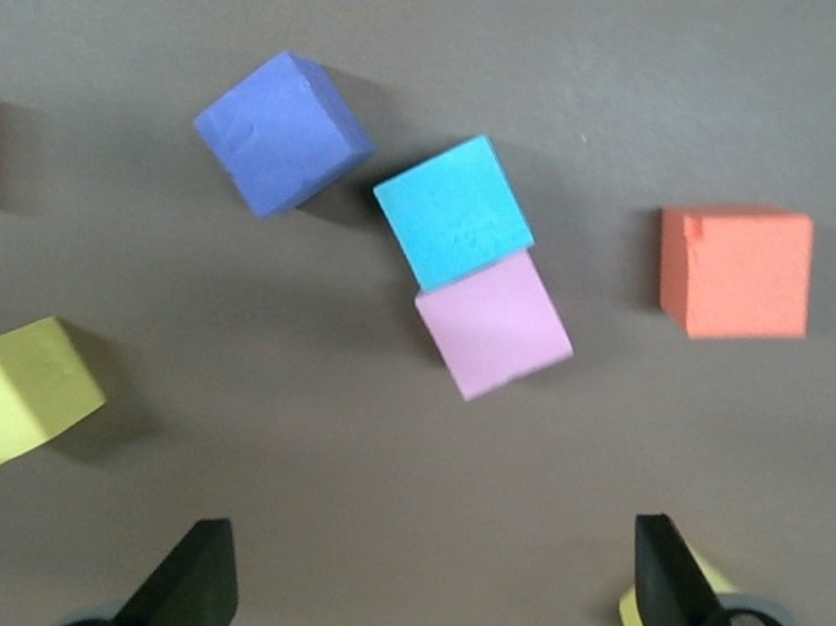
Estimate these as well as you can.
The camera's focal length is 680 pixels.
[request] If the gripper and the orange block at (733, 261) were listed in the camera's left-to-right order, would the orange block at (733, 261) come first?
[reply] no
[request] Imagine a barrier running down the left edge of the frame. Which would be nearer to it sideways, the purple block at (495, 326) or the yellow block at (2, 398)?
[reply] the yellow block
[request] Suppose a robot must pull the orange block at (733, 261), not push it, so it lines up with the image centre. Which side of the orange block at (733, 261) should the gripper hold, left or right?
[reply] left
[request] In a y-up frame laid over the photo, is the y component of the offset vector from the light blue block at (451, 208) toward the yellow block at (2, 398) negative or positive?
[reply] negative
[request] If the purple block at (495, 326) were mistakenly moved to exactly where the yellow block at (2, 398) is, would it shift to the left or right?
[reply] left
